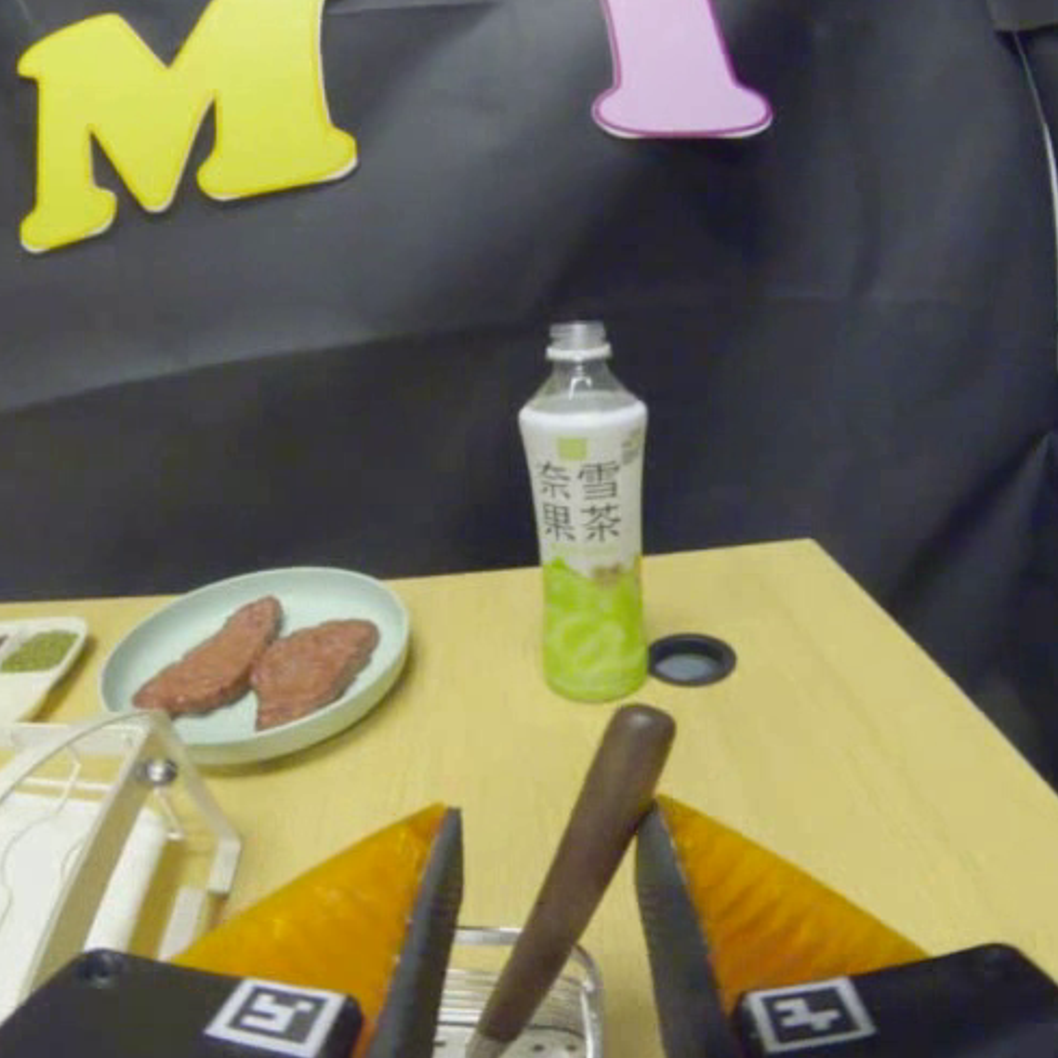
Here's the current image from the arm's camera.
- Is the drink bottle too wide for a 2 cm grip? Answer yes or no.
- yes
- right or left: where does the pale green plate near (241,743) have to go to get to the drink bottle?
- right
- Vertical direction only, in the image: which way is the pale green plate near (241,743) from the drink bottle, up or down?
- down
